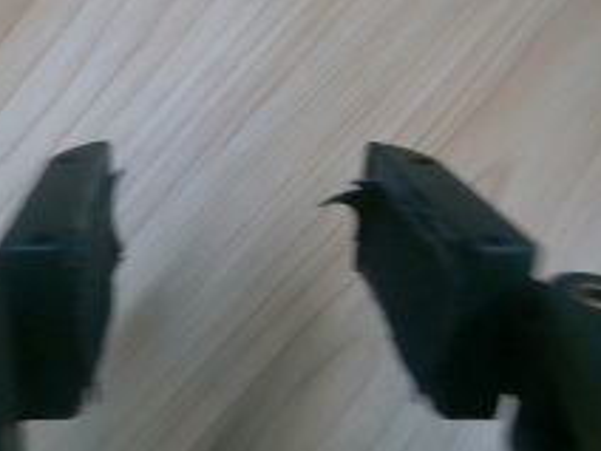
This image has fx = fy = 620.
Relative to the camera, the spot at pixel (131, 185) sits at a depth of 12.8 centimetres.
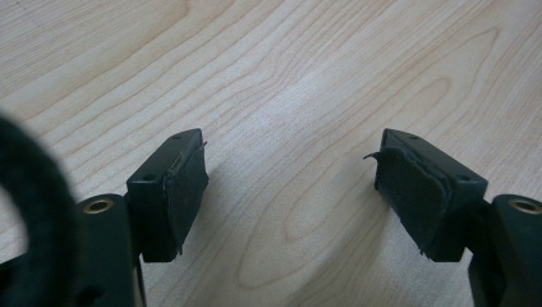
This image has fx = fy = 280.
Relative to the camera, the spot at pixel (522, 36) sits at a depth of 14.4 centimetres.
